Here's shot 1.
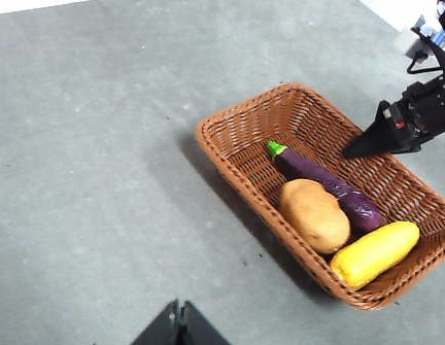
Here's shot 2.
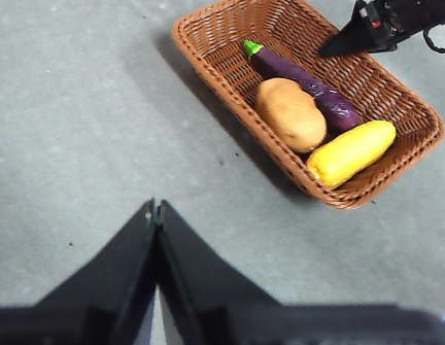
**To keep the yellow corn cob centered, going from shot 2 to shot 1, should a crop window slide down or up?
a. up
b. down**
b

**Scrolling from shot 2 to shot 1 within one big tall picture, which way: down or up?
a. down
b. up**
b

